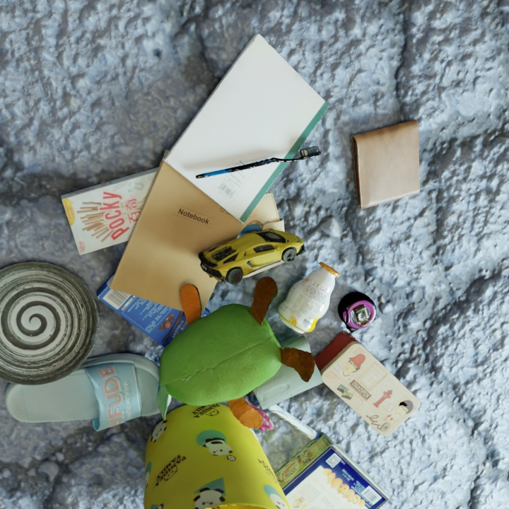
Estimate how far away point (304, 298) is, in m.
0.951
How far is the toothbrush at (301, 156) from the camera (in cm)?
88.5
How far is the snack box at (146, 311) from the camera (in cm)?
95.4
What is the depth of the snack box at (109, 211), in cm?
89.6
